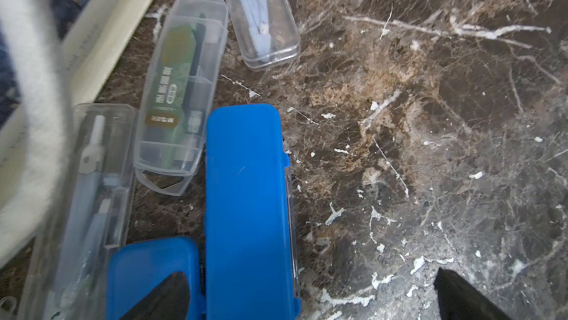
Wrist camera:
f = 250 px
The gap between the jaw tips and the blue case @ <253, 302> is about 6.8 centimetres.
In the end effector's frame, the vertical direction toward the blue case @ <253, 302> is down.
